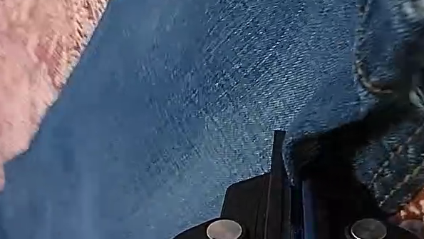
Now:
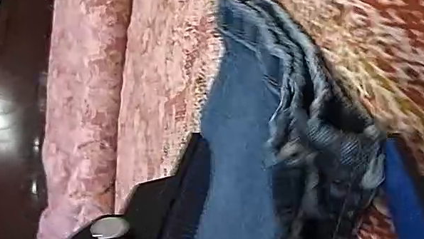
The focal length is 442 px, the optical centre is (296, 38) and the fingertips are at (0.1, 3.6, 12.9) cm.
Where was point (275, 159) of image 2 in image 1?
[410, 12]
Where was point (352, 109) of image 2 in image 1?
out of view
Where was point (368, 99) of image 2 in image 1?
out of view
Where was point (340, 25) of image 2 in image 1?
out of view
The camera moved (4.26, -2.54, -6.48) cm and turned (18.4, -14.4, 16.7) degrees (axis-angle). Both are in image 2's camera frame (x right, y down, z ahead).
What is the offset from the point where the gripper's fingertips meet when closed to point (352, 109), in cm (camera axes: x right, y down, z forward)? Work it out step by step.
Same point in image 1: out of view, so can't triangulate
Depth by eye ~ 14.0 cm
Right of the camera = (x - centre x) * depth / focal length = (352 - 296) * 14.0 / 442 = 1.8 cm
Down from the camera = (y - centre y) * depth / focal length = (109 - 38) * 14.0 / 442 = 2.2 cm
From the fingertips = (right, down, depth) - fingertips = (1.8, 2.2, 14.0) - (0.1, 3.6, 12.9) = (1.7, -1.4, 1.1) cm
Between the fingers? maybe
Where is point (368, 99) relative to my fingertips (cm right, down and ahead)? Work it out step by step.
Same point in image 1: out of view, so can't triangulate
Depth by eye ~ 14.0 cm
Right of the camera = (x - centre x) * depth / focal length = (368 - 296) * 14.0 / 442 = 2.3 cm
Down from the camera = (y - centre y) * depth / focal length = (99 - 38) * 14.0 / 442 = 1.9 cm
From the fingertips = (right, down, depth) - fingertips = (2.3, 1.9, 14.0) - (0.1, 3.6, 12.9) = (2.2, -1.7, 1.1) cm
Between the fingers? maybe
